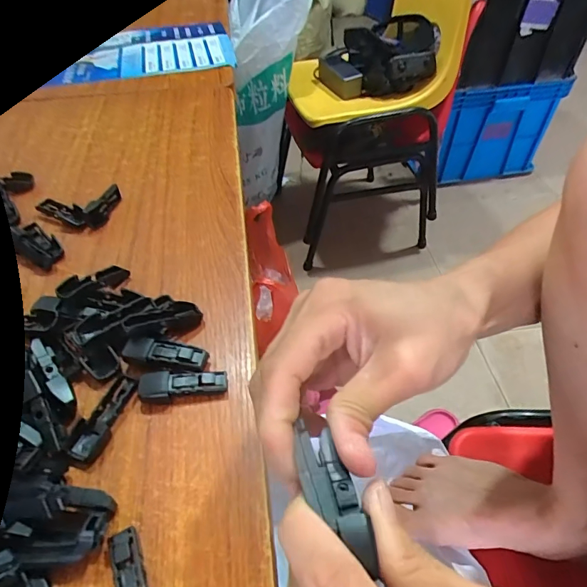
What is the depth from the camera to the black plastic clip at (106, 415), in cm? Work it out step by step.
Edge pixels: (123, 374), (75, 464)
True size across the view ≈ 5.9 cm
Size in the image = √((123 − 75)² + (464 − 374)²) = 102 px
Focal length ≈ 420 px
Distance from the camera = focal length × true size ÷ size in the image = 420 × 5.9 ÷ 102 = 24.3 cm
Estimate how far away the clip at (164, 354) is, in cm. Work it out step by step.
Edge pixels: (122, 349), (208, 359)
True size across the view ≈ 5.4 cm
Size in the image = √((208 − 122)² + (359 − 349)²) = 87 px
Distance from the camera = focal length × true size ÷ size in the image = 420 × 5.4 ÷ 87 = 26.1 cm
